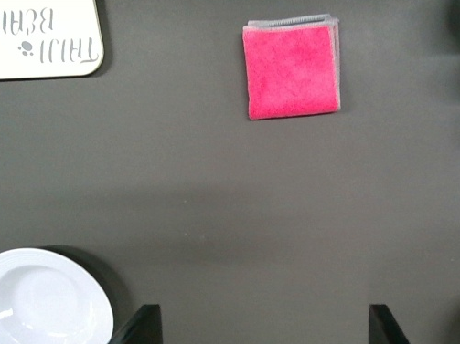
Out of the plate seen at column 48, row 308 and the pink cloth seen at column 292, row 54, the one further from the camera is the plate.
The span of the pink cloth seen at column 292, row 54 from edge to edge is 4.6 inches.
